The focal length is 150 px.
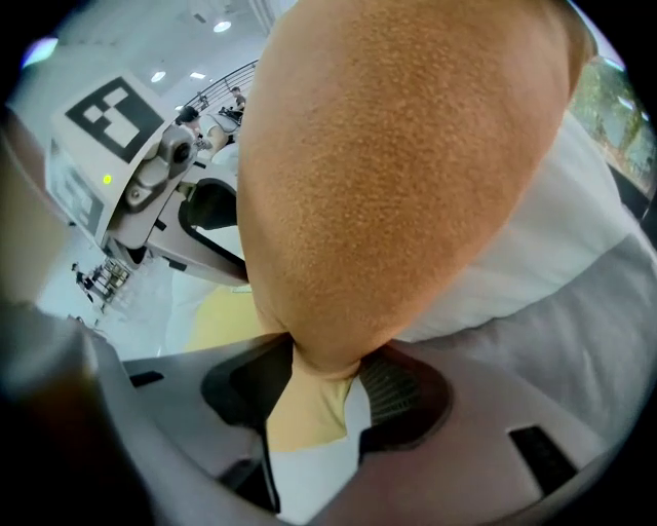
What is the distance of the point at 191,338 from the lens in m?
0.30

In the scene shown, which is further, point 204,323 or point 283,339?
point 204,323

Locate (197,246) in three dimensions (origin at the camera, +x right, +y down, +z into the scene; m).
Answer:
(-0.096, -0.011, 0.096)

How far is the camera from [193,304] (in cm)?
35.1

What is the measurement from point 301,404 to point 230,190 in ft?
0.96

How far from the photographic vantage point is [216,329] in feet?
0.95

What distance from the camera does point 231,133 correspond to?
1.09 meters

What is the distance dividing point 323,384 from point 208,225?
0.867 feet

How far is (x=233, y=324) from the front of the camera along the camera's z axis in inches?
11.29

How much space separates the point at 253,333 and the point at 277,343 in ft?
0.77

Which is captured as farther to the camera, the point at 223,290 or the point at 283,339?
the point at 223,290

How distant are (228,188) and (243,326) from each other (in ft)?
0.85

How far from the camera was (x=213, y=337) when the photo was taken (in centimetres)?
27.9

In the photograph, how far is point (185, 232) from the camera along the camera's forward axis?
9.1 cm

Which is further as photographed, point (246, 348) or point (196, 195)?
point (196, 195)

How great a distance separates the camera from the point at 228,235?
1.336 ft

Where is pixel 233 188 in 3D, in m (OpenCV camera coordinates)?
(-0.094, -0.073, 0.135)
